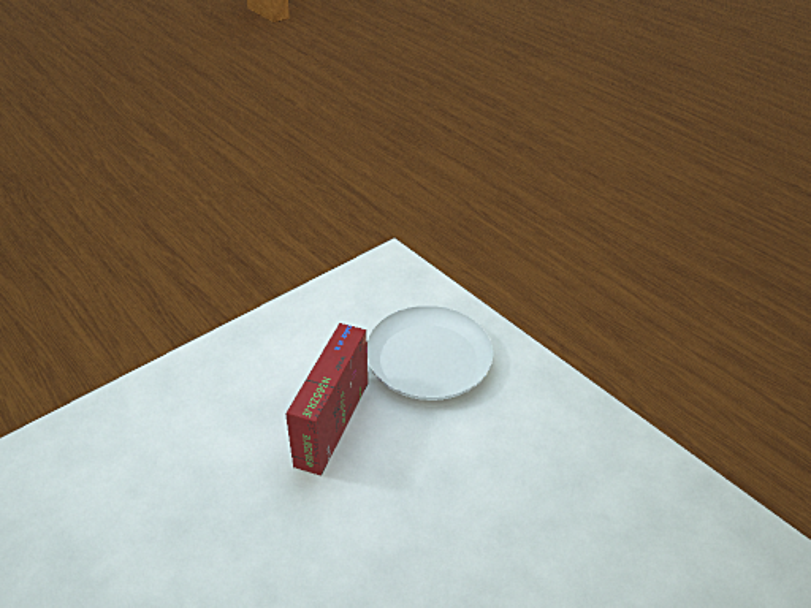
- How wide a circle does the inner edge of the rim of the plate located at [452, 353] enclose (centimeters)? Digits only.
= 15
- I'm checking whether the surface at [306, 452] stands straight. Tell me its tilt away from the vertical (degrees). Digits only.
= 0
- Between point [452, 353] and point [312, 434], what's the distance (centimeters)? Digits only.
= 25
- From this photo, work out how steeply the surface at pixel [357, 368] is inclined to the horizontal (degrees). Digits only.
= 90
